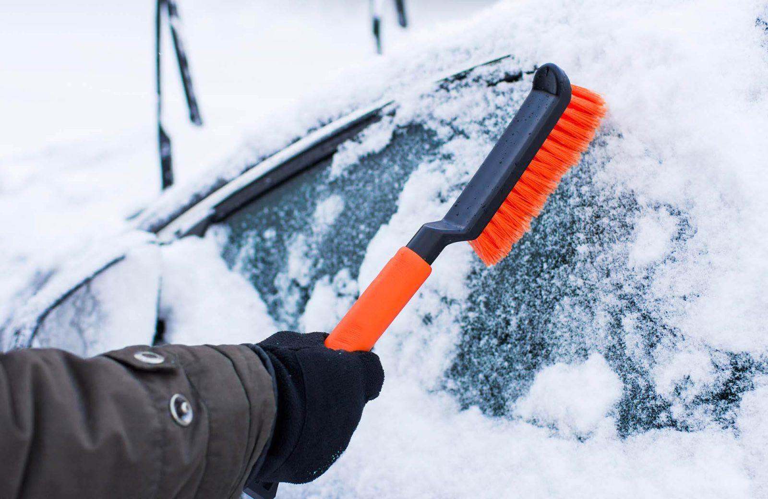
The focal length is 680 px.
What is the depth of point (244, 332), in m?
0.717
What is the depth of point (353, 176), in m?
0.700
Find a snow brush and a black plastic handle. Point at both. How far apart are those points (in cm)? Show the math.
Snow brush: at (487, 202), depth ~ 54.3 cm
Black plastic handle: at (500, 166), depth ~ 54.6 cm
Offset across the image ~ 3.1 cm
Depth offset = 54.6 - 54.3 = 0.3 cm
Distance = sqrt(offset across the image**2 + depth offset**2) = sqrt(3.1**2 + 0.3**2) = 3.1 cm
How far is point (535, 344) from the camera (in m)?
0.554
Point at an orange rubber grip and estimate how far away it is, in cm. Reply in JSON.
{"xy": [380, 302], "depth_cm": 52.8}
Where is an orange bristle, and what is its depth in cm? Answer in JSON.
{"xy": [541, 176], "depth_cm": 56.9}
